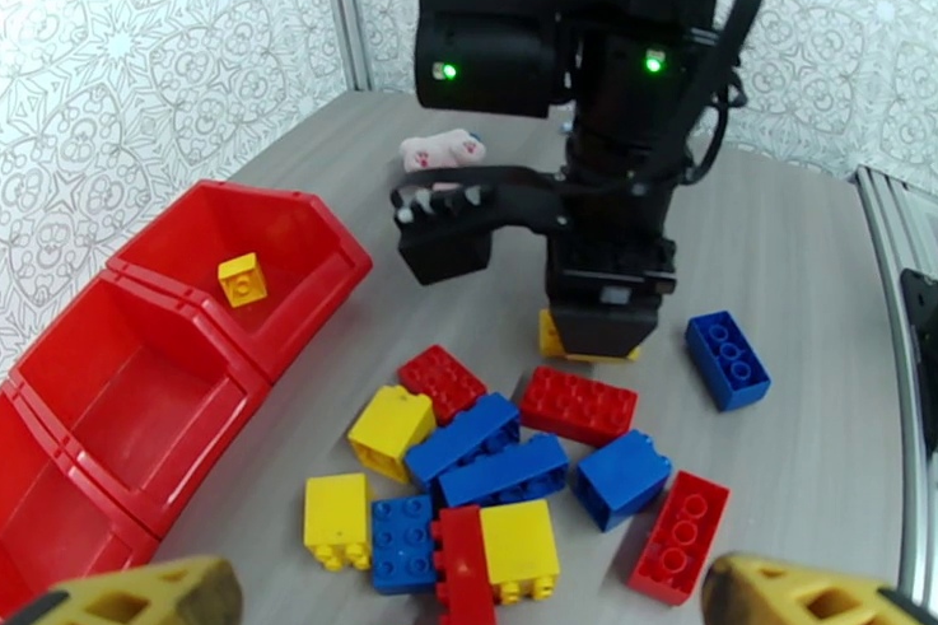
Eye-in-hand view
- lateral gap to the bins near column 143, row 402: left: 23.9 centimetres
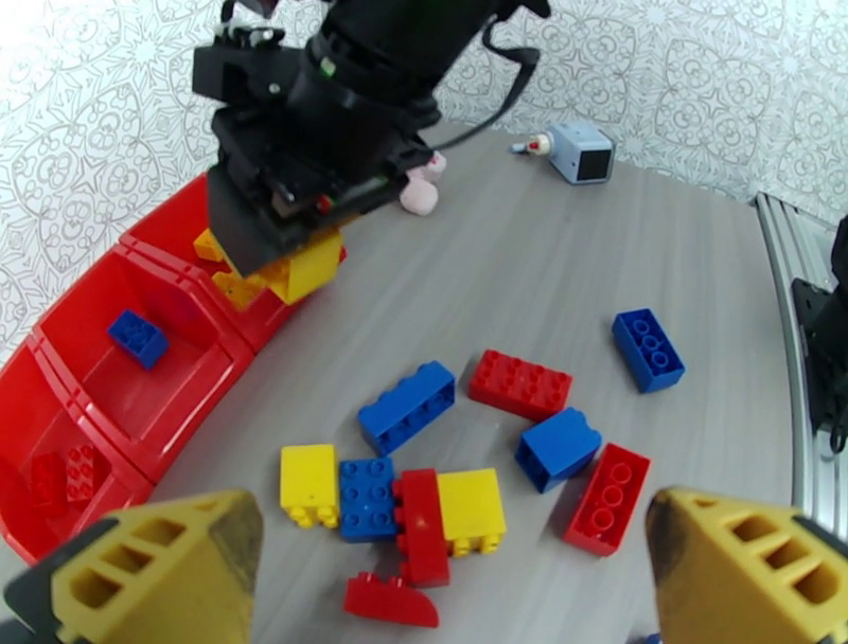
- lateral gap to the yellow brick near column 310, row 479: left: 7.7 centimetres
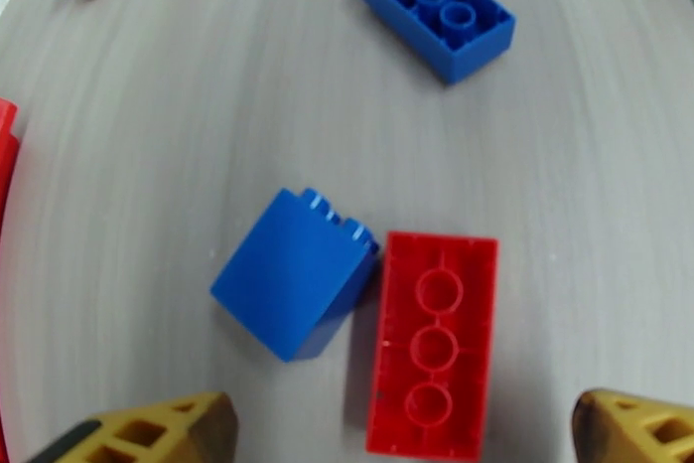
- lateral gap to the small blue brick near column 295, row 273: left: 2.9 centimetres
